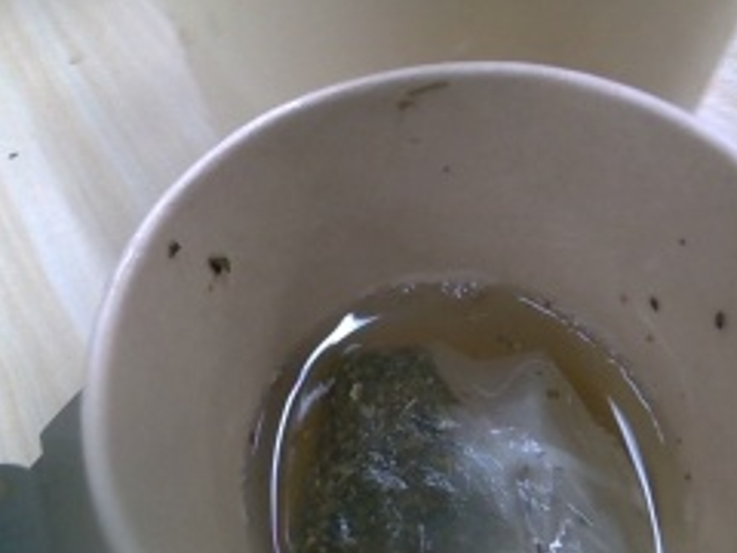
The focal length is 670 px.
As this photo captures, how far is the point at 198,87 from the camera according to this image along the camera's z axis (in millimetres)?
243

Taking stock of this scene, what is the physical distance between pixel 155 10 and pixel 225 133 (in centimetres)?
8.6

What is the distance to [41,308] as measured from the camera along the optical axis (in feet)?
0.621

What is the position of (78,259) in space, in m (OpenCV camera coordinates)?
(-0.086, -0.005, 0.199)

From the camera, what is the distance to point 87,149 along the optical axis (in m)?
0.228

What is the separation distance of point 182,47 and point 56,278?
0.109 metres

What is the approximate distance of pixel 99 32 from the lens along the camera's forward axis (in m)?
0.269

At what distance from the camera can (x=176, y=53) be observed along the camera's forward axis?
0.840ft

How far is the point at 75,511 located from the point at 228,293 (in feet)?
0.121

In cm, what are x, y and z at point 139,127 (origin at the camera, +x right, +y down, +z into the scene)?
(-7.9, -5.1, 23.2)

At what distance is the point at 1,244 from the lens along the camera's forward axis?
0.205m

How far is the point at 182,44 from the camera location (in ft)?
0.851

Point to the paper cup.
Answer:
(495, 370)

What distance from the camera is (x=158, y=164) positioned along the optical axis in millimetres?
221

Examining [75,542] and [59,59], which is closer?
[75,542]

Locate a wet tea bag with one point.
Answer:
(465, 477)

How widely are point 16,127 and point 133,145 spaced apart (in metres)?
0.047
